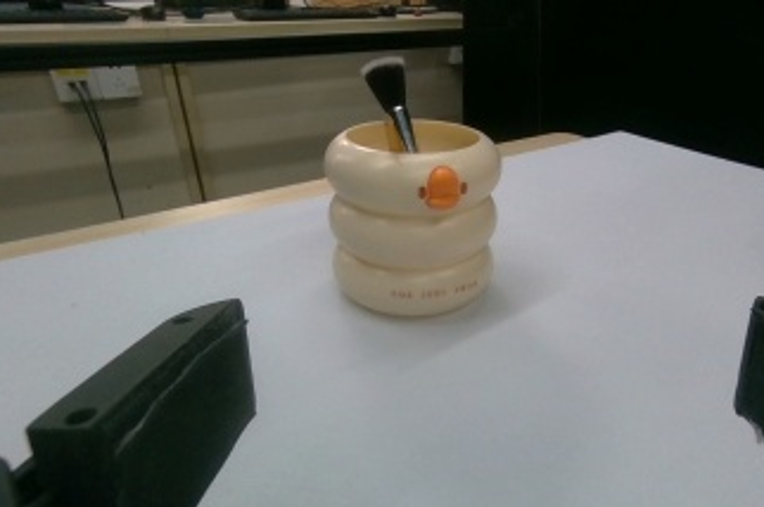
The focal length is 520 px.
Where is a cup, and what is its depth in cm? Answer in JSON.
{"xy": [411, 207], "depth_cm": 26.8}
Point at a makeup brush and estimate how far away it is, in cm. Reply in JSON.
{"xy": [383, 72], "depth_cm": 31.0}
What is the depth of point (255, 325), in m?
0.302
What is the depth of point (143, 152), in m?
1.313
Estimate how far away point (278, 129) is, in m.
1.523
